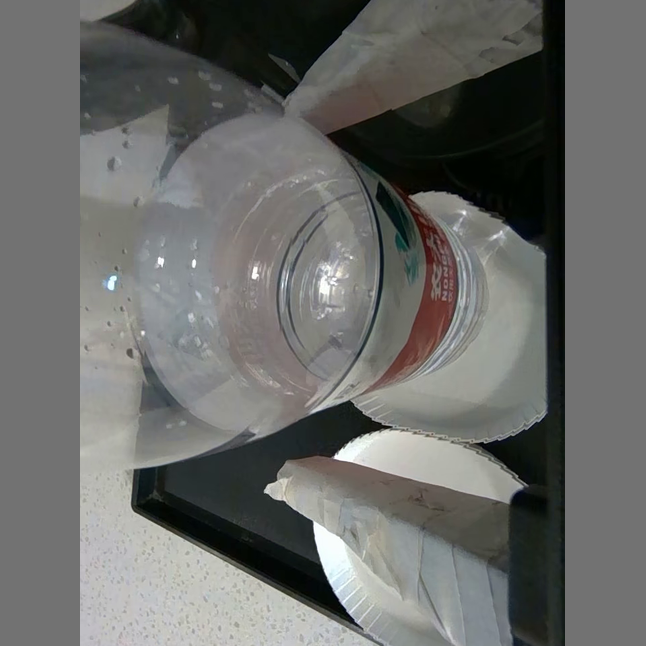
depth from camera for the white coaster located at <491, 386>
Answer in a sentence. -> Seen from the camera, the white coaster located at <491, 386> lies at a depth of 15.5 centimetres.
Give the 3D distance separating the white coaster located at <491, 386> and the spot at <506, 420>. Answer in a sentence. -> The direct distance between the white coaster located at <491, 386> and the spot at <506, 420> works out to 1.3 centimetres.
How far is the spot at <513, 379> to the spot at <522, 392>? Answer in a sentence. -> The spot at <513, 379> and the spot at <522, 392> sit about 0.5 centimetres from each other.
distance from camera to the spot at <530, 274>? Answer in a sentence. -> Measured from the camera, the spot at <530, 274> is 15.0 centimetres away.
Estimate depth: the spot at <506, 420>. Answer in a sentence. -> The camera sees the spot at <506, 420> at a depth of 15.3 centimetres.
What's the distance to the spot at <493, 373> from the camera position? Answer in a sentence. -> The spot at <493, 373> appears at a camera distance of 15.5 centimetres.
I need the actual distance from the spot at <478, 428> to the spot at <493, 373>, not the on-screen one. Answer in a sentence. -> The segment joining the spot at <478, 428> and the spot at <493, 373> has a length of 2.1 centimetres.
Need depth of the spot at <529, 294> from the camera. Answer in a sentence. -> The range from the camera to the spot at <529, 294> is 14.8 centimetres.
